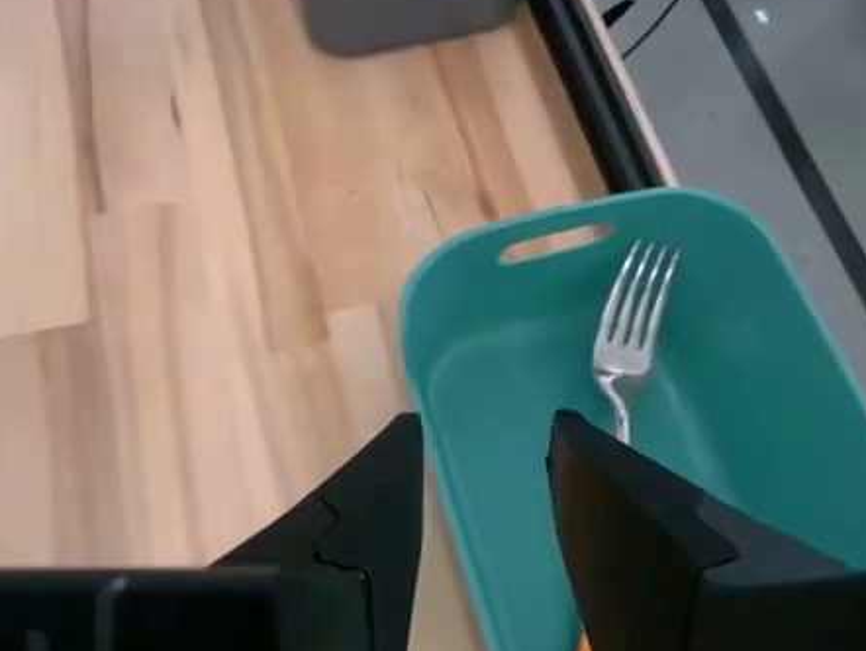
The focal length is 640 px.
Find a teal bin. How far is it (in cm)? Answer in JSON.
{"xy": [753, 418], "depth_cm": 25.6}
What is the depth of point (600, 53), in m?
0.329
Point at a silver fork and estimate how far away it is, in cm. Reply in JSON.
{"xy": [625, 340], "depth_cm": 26.9}
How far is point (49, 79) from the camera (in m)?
0.304
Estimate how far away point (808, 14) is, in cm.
157.9
